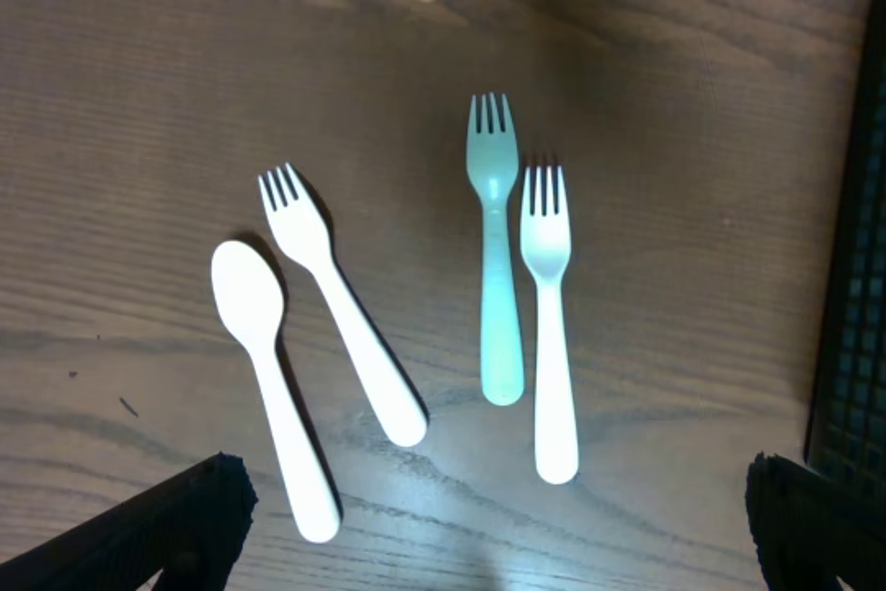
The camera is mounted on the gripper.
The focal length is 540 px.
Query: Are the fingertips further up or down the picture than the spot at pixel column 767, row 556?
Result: In the picture, the fingertips appear further up.
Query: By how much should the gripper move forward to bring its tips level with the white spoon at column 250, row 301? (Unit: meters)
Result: The white spoon at column 250, row 301 is 0.171m ahead.
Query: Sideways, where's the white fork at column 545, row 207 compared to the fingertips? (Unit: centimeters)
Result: For the white fork at column 545, row 207: 2.7cm to the right.
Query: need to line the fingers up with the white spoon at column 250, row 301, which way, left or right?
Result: Left, that's it.
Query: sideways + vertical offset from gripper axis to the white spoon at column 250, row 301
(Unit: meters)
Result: In gripper coordinates, pointing the fingers straight at the white spoon at column 250, row 301 calls for a shift of 0.124m to the left and 0.049m down.
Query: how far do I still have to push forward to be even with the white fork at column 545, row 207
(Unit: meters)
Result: 0.195m ahead.
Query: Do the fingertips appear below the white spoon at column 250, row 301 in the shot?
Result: Yes.
